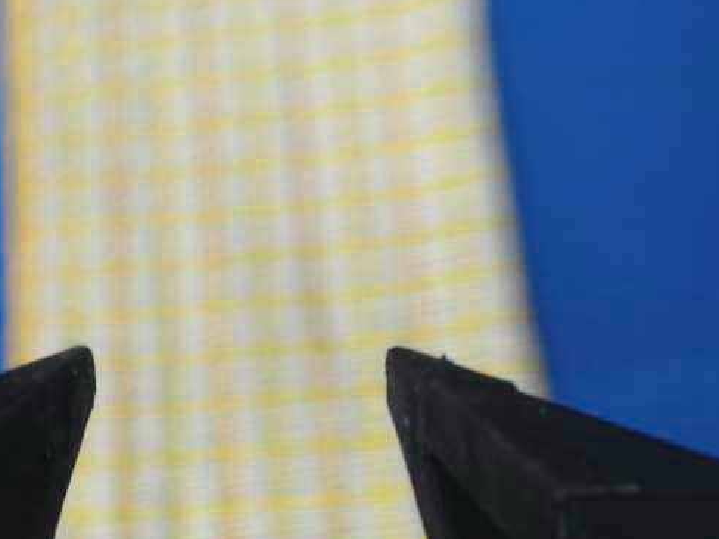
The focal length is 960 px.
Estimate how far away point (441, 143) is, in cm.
26.4
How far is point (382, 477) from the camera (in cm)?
24.3
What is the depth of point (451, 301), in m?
0.251
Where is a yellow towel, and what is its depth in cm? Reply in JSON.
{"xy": [254, 180], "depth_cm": 27.0}
